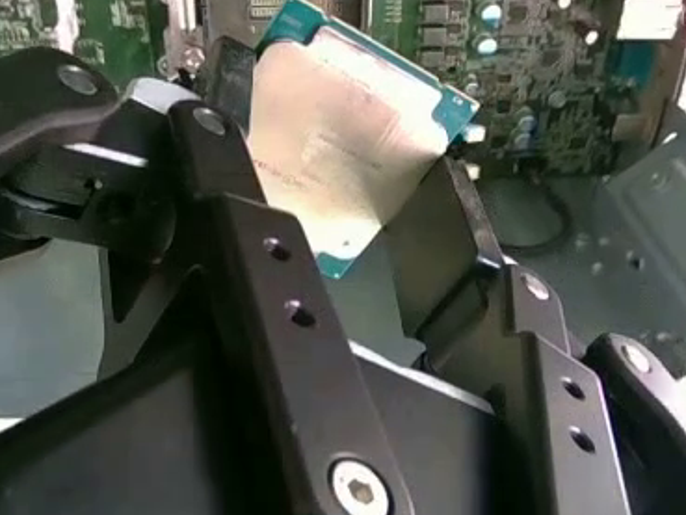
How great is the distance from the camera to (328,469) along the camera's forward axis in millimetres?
64

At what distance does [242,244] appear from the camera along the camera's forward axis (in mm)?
83

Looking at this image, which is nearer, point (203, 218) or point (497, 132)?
point (203, 218)

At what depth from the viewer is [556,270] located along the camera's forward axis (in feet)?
1.019

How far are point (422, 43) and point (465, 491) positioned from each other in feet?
0.855

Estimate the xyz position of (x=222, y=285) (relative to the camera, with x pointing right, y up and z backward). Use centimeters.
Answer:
(-1.3, -0.3, -8.1)

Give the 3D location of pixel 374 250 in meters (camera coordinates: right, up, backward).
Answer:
(0.013, 0.004, -0.325)

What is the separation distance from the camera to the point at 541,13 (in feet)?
1.033

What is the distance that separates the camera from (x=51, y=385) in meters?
0.252

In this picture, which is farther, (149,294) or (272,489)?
(149,294)

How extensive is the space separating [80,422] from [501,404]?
0.183 ft

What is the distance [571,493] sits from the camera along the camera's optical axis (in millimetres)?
80

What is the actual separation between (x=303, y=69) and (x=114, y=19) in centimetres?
19.8

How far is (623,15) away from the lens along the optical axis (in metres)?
0.288

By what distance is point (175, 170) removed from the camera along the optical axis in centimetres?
10.0

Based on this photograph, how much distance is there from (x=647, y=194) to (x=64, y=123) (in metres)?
0.253

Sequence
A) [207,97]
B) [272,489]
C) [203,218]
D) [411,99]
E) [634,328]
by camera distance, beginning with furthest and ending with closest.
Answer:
[634,328] > [411,99] > [207,97] > [203,218] > [272,489]

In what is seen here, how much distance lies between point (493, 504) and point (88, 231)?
63mm

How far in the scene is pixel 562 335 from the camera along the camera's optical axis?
11.5 cm

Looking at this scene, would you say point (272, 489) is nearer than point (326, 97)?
Yes

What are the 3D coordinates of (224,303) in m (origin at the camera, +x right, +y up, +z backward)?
(-0.013, -0.005, -0.079)

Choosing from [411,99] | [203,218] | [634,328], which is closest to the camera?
[203,218]

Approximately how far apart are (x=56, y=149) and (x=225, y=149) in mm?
23
